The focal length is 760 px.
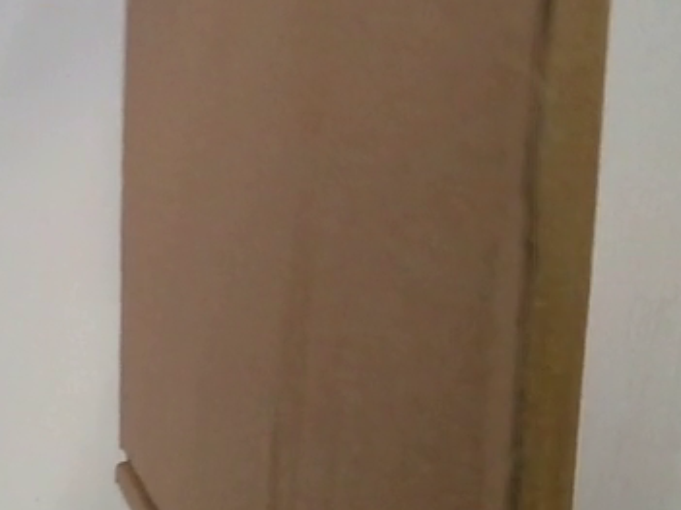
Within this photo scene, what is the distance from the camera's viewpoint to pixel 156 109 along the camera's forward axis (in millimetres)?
158

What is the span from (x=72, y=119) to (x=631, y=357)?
282mm

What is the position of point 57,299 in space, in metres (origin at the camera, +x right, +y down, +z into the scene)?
(-0.127, 0.020, 0.329)

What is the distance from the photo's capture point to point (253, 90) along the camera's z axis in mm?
118

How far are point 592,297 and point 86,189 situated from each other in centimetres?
23.1

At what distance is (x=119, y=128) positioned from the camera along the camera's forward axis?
13.80 inches

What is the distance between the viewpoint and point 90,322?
313 millimetres

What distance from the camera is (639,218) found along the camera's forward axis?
8.77 inches

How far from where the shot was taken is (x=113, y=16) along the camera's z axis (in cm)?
38.6

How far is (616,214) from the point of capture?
227 mm

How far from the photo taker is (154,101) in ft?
0.521

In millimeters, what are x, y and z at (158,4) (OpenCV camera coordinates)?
(-38, -52, 158)

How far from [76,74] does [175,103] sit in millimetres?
265

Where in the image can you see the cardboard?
(334,284)
